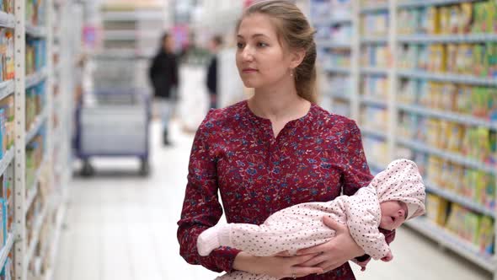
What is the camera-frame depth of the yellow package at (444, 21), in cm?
600.8
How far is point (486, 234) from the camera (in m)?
5.27
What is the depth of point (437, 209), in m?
6.19
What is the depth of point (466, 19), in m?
5.55
